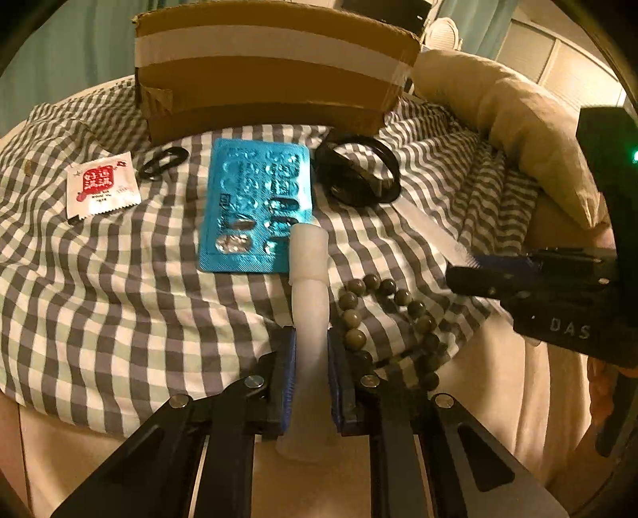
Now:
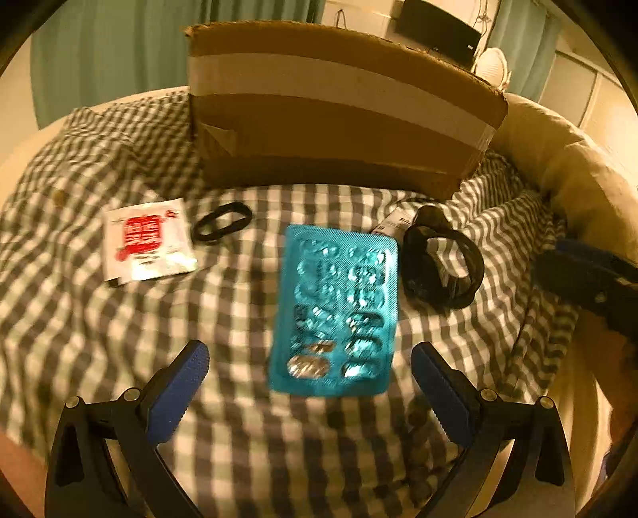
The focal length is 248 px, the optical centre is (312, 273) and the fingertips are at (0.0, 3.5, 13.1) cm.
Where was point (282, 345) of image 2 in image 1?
[209, 230]
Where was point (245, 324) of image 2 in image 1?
[179, 231]
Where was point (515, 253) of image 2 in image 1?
[447, 174]
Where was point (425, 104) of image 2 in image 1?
[333, 48]
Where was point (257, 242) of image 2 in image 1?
[191, 173]
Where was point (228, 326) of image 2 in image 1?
[165, 233]
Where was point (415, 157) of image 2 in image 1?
[331, 95]
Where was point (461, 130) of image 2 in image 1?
[374, 68]
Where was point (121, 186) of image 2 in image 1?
[79, 152]
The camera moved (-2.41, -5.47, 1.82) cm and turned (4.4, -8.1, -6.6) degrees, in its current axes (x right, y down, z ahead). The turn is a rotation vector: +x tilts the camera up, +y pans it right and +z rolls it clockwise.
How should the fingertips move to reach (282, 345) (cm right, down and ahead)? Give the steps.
Same point in image 1: (209, 230)
Lens distortion: small
Without the rotation = (209, 230) rotated by (-4.4, 8.1, 6.6) degrees = (253, 242)
Parallax in y = 242 - 345 = -103 px
Pixels from centre = 242 - 273 = -31 px
Depth = (focal length × move down - pixels from centre × move ahead) / parallax = (248 × (-5.47) - (-31) × 1.82) / (-103) = (-1356.56 - (-56.42)) / (-103) = -1300.14 / (-103) = 12.6 cm
Right of the camera ≈ -1.6 cm
Down from the camera ≈ 3.8 cm
Offset = (right, down, depth) - fingertips = (-1.6, 3.8, 12.6) - (0.0, 3.5, 13.1) = (-1.6, 0.3, -0.5) cm
Would closing now pinch that exact spot? yes
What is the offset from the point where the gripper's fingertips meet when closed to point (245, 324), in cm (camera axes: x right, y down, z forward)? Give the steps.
Same point in image 1: (179, 231)
Lens distortion: too large to triangulate
Depth ≈ 13.9 cm
Right of the camera ≈ -3.9 cm
Down from the camera ≈ 3.0 cm
Offset = (right, down, depth) - fingertips = (-3.9, 3.0, 13.9) - (0.0, 3.5, 13.1) = (-3.9, -0.5, 0.8) cm
Would closing now pinch that exact spot? maybe
